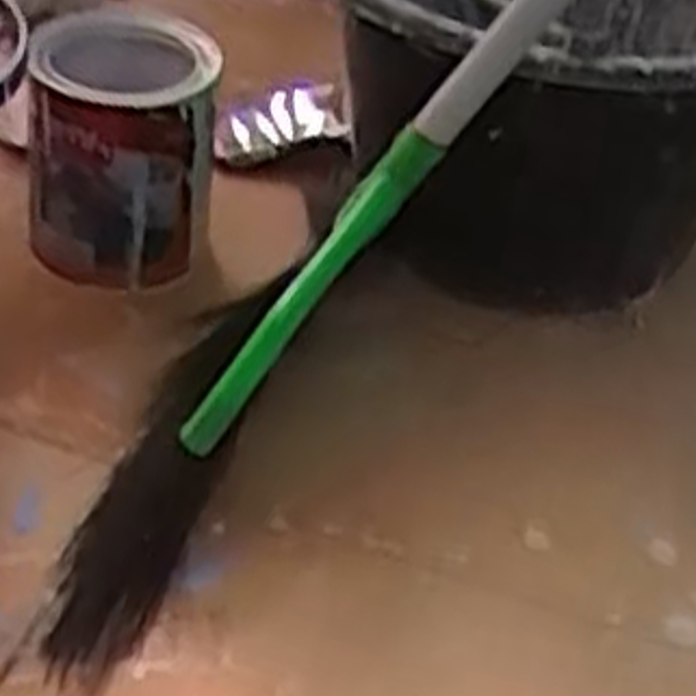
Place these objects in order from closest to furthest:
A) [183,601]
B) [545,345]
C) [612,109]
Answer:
[183,601]
[612,109]
[545,345]

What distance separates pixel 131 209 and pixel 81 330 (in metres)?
0.083

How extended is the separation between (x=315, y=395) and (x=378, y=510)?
3.07 inches

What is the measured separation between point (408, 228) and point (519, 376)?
0.137 meters

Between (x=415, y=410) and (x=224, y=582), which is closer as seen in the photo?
(x=224, y=582)

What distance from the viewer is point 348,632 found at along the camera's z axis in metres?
0.715

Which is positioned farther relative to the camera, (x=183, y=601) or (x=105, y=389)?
(x=105, y=389)

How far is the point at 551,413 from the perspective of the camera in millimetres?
830

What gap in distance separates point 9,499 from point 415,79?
294 mm

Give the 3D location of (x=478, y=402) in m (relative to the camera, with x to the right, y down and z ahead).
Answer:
(0.069, 0.029, 0.829)

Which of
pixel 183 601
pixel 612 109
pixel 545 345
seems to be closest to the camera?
pixel 183 601

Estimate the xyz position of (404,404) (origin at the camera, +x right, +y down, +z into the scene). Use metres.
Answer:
(0.030, 0.030, 0.824)

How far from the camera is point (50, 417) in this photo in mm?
819

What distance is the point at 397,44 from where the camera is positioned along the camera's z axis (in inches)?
31.23

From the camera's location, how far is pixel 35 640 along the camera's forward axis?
0.671 metres

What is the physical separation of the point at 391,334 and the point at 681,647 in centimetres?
24.6

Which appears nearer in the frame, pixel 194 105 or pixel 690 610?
pixel 690 610

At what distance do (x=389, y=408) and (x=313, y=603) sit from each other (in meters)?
0.136

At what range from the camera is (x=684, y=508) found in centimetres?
77.6

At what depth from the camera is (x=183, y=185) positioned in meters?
0.846

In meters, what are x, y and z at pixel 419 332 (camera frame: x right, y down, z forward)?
(0.040, -0.008, 0.871)

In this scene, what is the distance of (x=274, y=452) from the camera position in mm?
775

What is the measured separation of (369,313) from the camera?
892 mm
